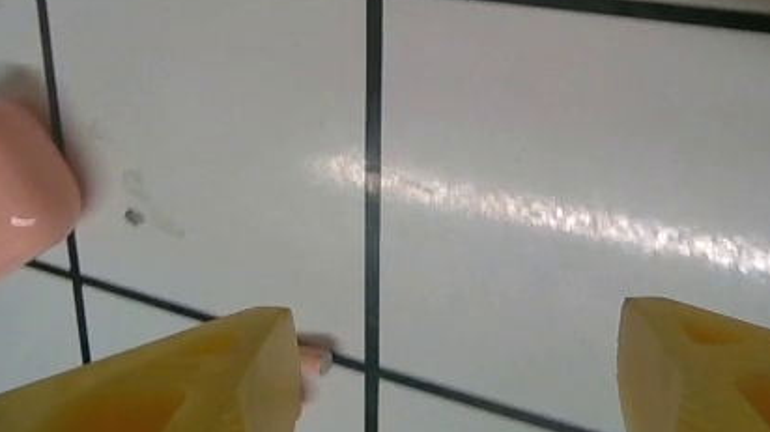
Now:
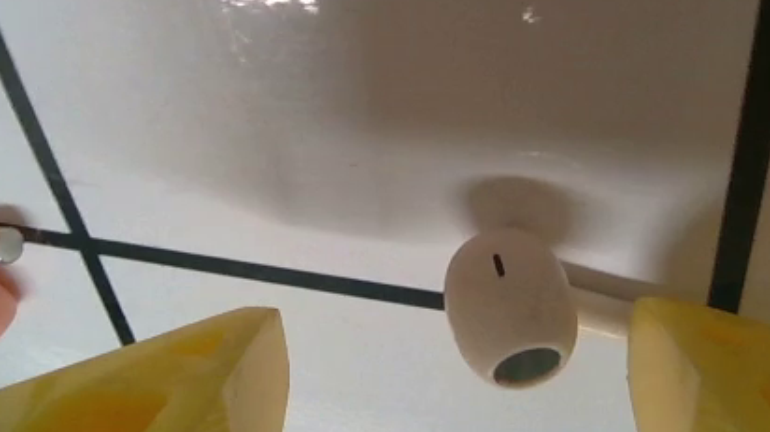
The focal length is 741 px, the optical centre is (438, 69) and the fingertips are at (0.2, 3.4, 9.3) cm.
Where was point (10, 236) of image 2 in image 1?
[327, 357]
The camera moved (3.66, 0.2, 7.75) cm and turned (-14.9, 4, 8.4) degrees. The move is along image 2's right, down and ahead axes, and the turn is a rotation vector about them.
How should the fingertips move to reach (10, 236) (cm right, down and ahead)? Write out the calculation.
In image 1: (327, 357)
Lens distortion: small
Without the rotation = (327, 357) rotated by (14.9, -4, -8.4) degrees = (310, 170)
Parallax in x = 310 - 10 = 300 px
Pixels from centre = 310 - 438 = -128 px
Depth = (focal length * move right - pixels from centre * move ahead) / parallax = (741 * 3.66 - (-128) * 7.75) / 300 = (2712.06 - (-992)) / 300 = 3704.06 / 300 = 12.3 cm
Right of the camera = (x - centre x) * depth / focal length = (10 - 438) * 12.3 / 741 = -7.1 cm
Down from the camera = (y - centre y) * depth / focal length = (236 - 69) * 12.3 / 741 = 2.8 cm
From the fingertips = (right, down, depth) - fingertips = (-7.1, 2.8, 12.3) - (0.2, 3.4, 9.3) = (-7.3, -0.6, 3.0) cm
Between the fingers? no
